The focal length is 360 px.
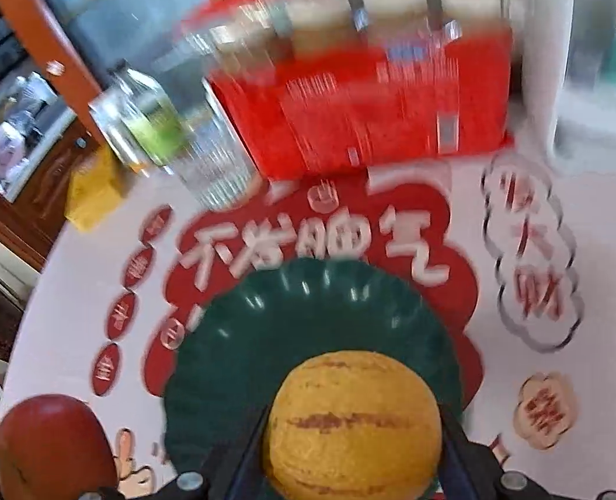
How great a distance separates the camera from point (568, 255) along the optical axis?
0.850 ft

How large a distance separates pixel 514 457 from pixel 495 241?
0.617ft

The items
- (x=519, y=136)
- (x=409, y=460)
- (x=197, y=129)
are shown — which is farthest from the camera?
(x=197, y=129)

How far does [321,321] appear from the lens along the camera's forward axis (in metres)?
0.285

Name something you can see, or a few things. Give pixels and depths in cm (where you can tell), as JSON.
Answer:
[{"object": "green plate", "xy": [256, 338], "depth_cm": 29.5}, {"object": "apple", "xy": [52, 454]}, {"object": "yellow striped melon", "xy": [352, 437], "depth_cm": 7.7}]

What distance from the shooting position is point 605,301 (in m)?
0.223

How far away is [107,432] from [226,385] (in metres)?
0.167

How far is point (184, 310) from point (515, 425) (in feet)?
1.060

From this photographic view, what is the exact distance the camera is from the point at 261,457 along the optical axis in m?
0.089

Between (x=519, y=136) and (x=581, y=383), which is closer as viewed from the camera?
(x=581, y=383)

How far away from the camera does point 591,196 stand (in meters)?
0.286

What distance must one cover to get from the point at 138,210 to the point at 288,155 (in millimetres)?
272

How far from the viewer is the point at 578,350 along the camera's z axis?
211mm

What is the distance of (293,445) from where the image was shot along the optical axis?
0.081 meters

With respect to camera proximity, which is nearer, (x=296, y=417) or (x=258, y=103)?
(x=296, y=417)

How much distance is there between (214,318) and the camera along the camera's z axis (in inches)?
12.00

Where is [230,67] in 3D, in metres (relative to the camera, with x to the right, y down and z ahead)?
(-0.073, -0.170, 0.293)

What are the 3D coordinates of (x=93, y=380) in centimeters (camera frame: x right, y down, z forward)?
(-25.7, 13.7, 34.4)
